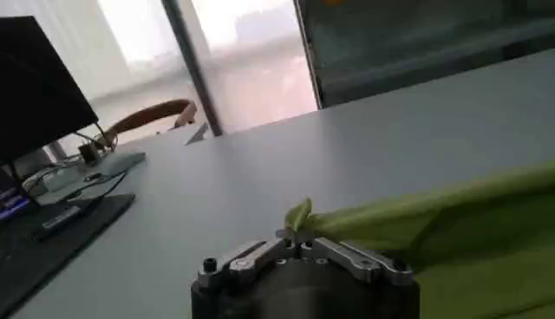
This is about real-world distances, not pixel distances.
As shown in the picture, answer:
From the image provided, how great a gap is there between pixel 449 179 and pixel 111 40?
1.975 metres

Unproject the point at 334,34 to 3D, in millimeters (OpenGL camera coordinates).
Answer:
(269, 622, -1375)

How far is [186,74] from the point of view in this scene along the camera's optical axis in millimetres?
1755

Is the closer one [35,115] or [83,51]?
[35,115]

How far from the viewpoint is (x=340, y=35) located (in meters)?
1.375

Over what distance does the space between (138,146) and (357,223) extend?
787mm

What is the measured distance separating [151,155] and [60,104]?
1.210 feet

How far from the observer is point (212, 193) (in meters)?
0.428

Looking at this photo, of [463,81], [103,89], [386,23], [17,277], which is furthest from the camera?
[103,89]

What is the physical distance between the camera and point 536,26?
3.323ft

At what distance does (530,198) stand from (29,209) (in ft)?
2.438

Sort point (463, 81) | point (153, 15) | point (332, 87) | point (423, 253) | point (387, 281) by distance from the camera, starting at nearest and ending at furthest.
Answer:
point (387, 281) → point (423, 253) → point (463, 81) → point (332, 87) → point (153, 15)

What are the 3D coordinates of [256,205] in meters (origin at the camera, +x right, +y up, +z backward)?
(-0.028, -0.053, -0.366)

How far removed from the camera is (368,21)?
134.2 cm

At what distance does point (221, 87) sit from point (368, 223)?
1685 mm

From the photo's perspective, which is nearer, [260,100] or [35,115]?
[35,115]

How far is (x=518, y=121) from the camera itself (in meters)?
0.360

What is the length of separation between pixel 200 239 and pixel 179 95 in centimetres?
166.4

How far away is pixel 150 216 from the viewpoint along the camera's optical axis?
16.52 inches

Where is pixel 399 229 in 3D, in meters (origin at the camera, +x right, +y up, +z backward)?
(0.085, -0.047, -0.201)

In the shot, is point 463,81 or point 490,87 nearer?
point 490,87

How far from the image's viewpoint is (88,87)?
1.830 meters

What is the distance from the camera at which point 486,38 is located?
105.9 cm
